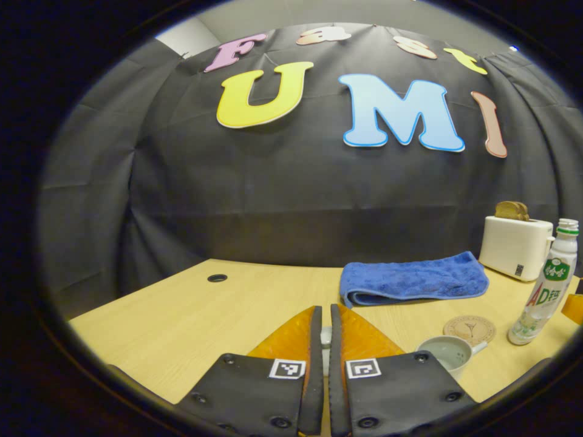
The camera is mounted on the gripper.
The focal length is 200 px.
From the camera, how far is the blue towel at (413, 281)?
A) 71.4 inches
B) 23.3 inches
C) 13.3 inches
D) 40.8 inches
C
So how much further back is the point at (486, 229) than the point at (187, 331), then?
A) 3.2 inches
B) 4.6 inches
B
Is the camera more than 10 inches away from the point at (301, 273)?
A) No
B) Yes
B
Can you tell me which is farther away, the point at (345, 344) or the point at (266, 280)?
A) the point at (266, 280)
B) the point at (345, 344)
A
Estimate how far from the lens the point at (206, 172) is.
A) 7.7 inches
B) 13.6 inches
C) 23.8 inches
C
